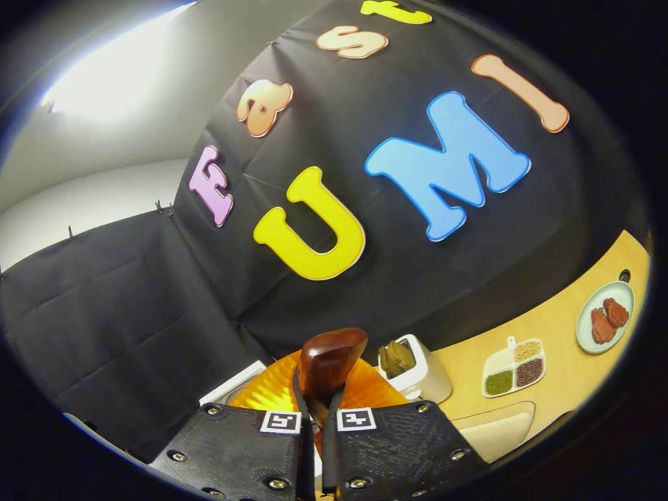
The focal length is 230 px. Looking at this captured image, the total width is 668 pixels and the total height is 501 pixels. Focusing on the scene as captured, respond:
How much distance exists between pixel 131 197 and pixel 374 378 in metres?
2.45

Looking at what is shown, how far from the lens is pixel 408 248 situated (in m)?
0.53

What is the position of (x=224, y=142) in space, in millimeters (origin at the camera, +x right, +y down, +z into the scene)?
(-408, -471, 683)

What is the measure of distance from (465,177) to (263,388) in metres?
0.53

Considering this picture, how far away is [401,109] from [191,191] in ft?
2.82

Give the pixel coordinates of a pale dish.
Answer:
(499,428)

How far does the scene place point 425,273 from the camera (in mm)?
527

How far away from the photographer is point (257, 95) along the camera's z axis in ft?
1.73

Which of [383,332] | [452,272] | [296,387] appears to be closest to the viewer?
[296,387]

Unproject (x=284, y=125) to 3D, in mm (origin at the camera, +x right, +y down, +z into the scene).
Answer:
(-136, -413, 541)

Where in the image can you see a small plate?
[604,318]

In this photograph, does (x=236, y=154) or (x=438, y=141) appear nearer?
(x=438, y=141)

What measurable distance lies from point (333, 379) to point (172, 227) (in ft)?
3.47

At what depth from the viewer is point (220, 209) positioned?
0.75m

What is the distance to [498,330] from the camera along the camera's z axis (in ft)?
1.54

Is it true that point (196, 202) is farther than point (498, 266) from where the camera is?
Yes

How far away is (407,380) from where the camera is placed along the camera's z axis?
38.0 centimetres

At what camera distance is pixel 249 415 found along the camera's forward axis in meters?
0.06

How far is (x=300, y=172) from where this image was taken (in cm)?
57.6
